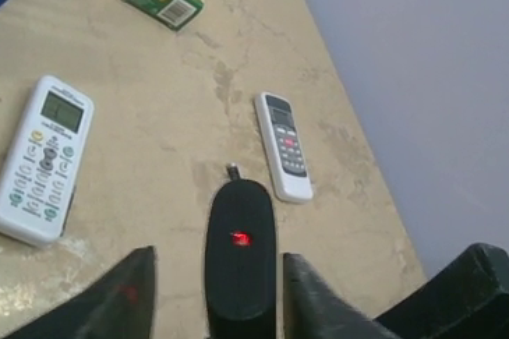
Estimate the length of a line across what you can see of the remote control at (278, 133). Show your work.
Real size ≈ 13.4 cm
Edges: (269, 93), (296, 202)
Apparent size = √((296 - 269)² + (202 - 93)²) = 112 px
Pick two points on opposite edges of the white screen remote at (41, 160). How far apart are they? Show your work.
Real size ≈ 4.9 cm
Edges: (10, 148), (77, 174)
Apparent size = √((77 - 10)² + (174 - 148)²) = 72 px
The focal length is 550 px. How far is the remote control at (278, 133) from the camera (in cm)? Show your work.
Depth = focal length · real size / apparent size = 550 · 13.4 / 112 = 65.8 cm
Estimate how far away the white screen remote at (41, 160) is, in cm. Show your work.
Depth = focal length · real size / apparent size = 550 · 4.9 / 72 = 37.4 cm
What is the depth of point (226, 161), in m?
0.561
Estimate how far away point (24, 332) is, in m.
0.088
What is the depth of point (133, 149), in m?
0.473
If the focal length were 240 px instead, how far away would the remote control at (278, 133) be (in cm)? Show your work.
Depth = focal length · real size / apparent size = 240 · 13.4 / 112 = 28.7 cm
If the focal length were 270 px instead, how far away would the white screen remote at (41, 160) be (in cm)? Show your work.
Depth = focal length · real size / apparent size = 270 · 4.9 / 72 = 18.4 cm
